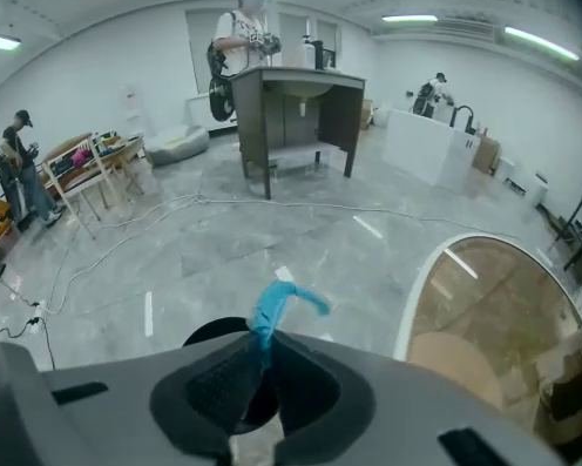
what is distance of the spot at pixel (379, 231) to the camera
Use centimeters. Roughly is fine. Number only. 92
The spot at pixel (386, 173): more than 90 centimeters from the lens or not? yes
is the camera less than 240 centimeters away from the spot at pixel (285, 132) yes
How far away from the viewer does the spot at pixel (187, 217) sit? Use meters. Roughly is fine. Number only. 0.97
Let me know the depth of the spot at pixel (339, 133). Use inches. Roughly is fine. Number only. 51
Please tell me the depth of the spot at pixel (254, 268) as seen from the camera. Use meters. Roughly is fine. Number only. 0.71
